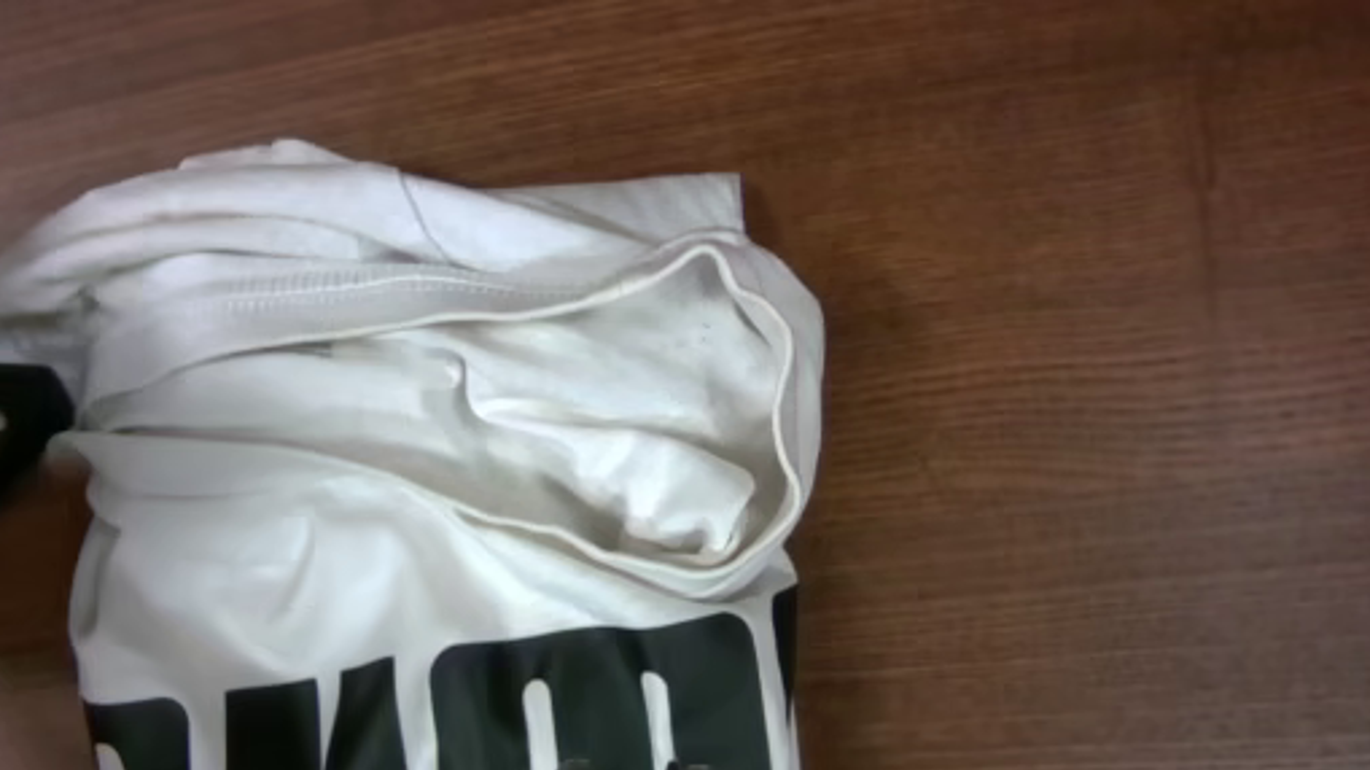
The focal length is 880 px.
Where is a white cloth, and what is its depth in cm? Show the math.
Position in the image: (448, 394)
Edge pixels: (77, 585), (812, 479)
Size in the image = √((812 − 77)² + (585 − 479)²) = 743 px
True size ≈ 19.7 cm
Distance = focal length × true size / size in the image = 880 × 19.7 / 743 = 23.3 cm
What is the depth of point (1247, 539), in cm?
22.3
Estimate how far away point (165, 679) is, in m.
0.229
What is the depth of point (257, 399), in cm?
22.6
